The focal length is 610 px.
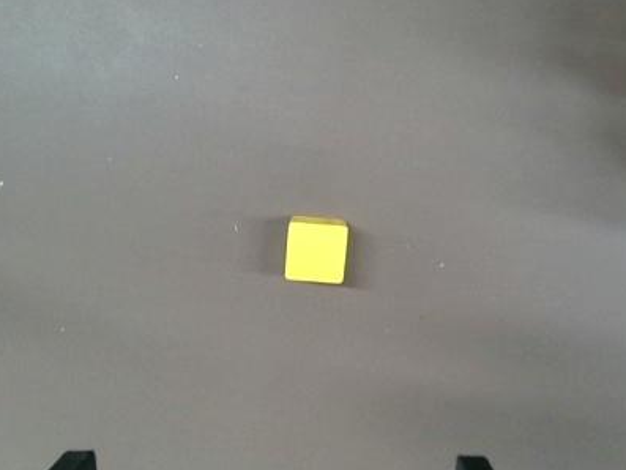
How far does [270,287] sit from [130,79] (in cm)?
22.6

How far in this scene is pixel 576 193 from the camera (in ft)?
1.79

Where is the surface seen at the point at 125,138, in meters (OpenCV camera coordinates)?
(-0.170, -0.088, 0.558)

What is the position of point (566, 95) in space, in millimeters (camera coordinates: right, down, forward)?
(224, -123, 534)

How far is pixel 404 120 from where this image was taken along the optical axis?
1.784 ft

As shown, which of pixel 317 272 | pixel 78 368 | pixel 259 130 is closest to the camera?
pixel 317 272

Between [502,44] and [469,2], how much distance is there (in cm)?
4.6

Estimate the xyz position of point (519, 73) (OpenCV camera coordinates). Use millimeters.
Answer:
(181, -142, 534)

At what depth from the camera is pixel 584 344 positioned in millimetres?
566

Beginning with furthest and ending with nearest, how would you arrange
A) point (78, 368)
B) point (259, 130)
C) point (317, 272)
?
1. point (78, 368)
2. point (259, 130)
3. point (317, 272)

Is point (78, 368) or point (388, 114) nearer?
point (388, 114)

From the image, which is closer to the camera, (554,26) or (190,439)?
(554,26)

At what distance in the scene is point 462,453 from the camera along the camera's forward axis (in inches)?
23.12

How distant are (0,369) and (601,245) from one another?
58.5 centimetres

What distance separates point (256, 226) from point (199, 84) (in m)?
0.14

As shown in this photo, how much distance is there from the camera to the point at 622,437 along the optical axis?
0.58 m

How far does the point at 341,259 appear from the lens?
0.52 meters

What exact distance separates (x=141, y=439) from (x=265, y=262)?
220 millimetres

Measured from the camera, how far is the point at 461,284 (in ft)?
1.85

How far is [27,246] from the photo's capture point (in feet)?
1.89

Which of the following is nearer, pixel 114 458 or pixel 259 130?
pixel 259 130

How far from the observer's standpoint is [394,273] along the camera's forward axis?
56.4 cm

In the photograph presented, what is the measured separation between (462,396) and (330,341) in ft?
0.45
